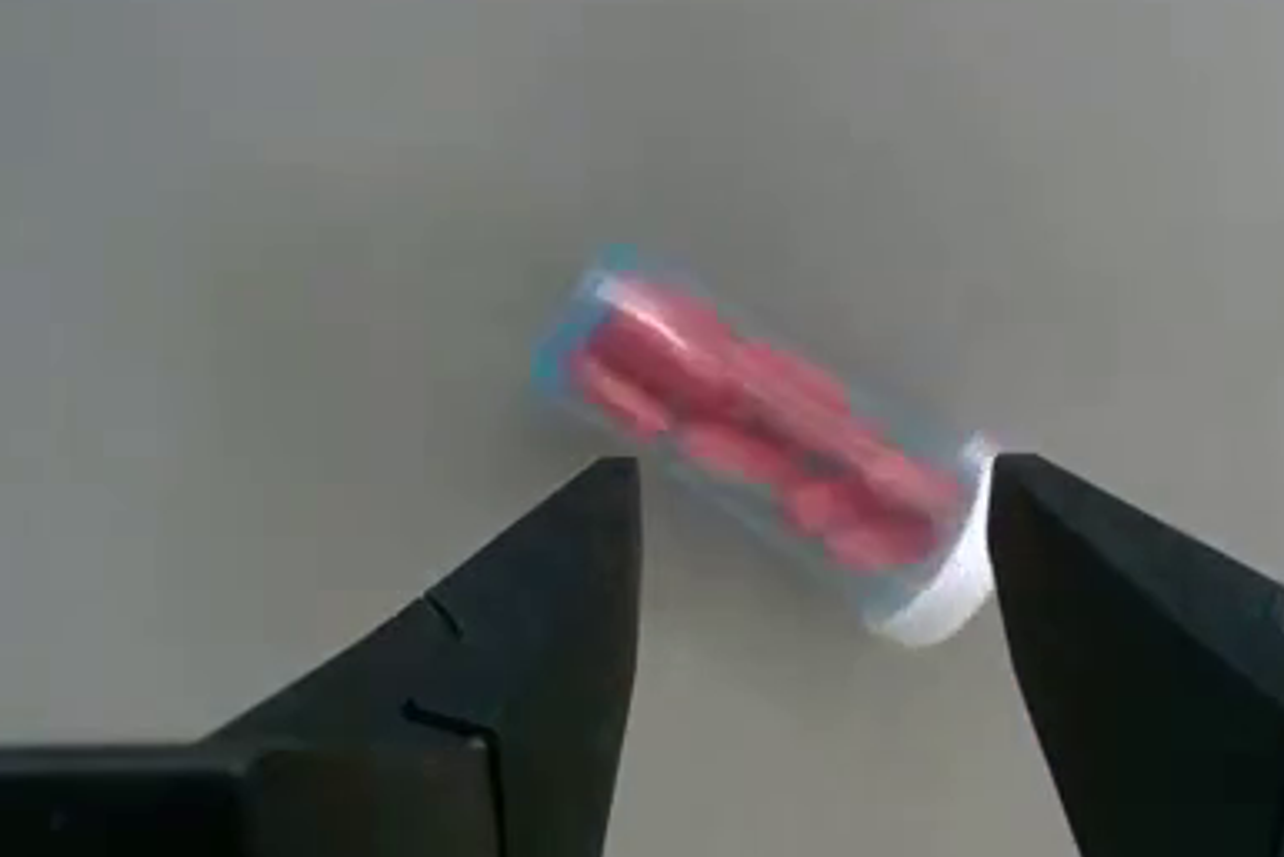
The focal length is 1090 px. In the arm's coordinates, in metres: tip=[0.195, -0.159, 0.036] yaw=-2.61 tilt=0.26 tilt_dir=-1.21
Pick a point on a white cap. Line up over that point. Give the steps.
White cap: pixel (955, 591)
Where the gripper would land: (799, 458)
Error right in the picture ≈ 0.020 m
Error up in the picture ≈ -0.017 m
Picture right, in the arm's axes = (cos(yaw), sin(yaw)) = (cos(-2.61), sin(-2.61)) = (-0.862, -0.507)
Picture up, in the arm's axes = (-sin(yaw), cos(yaw)) = (0.507, -0.862)
Move = error right × picture right + error up × picture up = 0.020 × (-0.862, -0.507) + (-0.017) × (0.507, -0.862) = (-0.026, 0.005) m
Goal = tip + move = (0.195, -0.159) + (-0.026, 0.005) = (0.169, -0.154) m
Distance to move = √((-0.026)² + 0.005²) = 0.026 m
Lined up before the move (within 0.02 m)? 0.026 ≥ 0.02, so no
